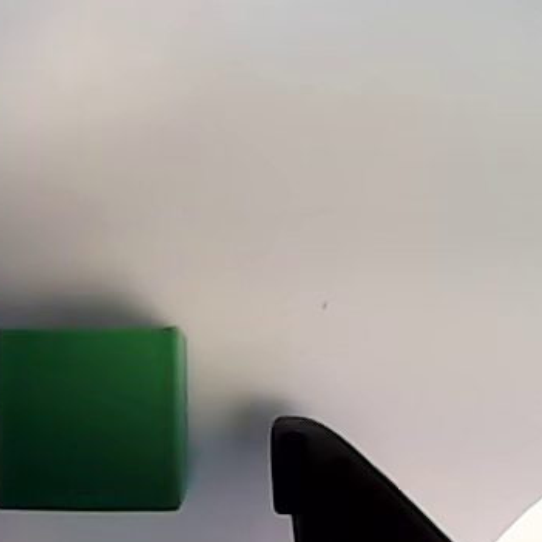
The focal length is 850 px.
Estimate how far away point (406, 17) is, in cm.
11.5
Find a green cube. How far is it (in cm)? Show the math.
Position in the image: (88, 417)
Edges: (91, 328), (91, 511)
Size in pixels = 511 - 328 = 183 px
True size ~ 2.0 cm
Depth = focal length * true size / size in pixels = 850 * 2.0 / 183 = 9.3 cm
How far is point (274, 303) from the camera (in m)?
0.109
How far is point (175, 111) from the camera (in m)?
0.113
